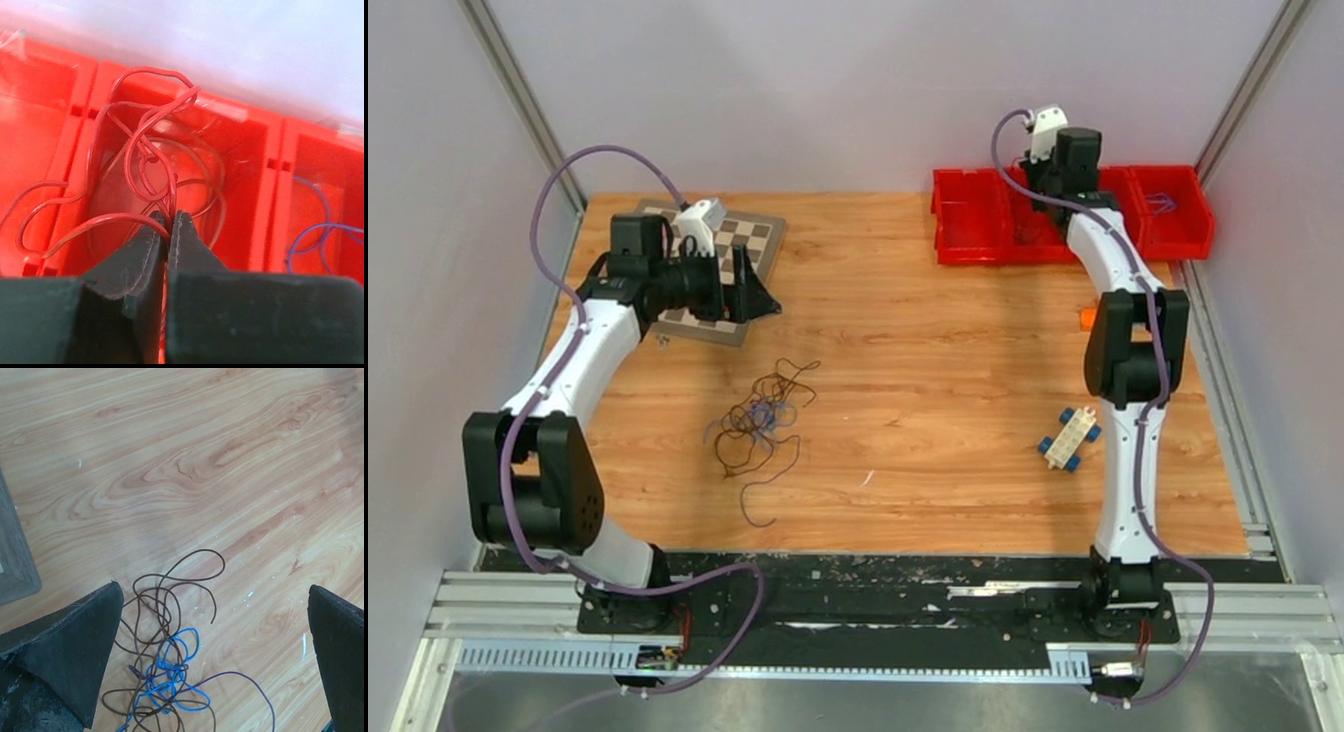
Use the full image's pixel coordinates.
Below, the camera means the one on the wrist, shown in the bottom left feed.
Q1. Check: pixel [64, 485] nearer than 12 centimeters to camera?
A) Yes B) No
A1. B) No

